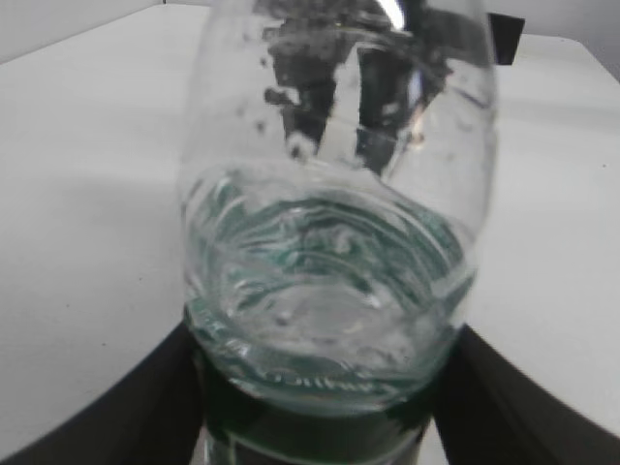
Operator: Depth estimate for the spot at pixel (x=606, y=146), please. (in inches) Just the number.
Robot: 16.1
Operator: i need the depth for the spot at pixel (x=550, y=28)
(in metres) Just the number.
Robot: 0.743
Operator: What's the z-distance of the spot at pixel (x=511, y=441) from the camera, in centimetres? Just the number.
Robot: 7.7
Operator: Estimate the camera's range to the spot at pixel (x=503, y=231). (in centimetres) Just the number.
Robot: 29.2
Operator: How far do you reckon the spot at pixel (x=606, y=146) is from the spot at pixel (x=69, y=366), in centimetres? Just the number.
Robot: 42.8
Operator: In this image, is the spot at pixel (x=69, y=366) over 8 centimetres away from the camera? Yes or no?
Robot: Yes.
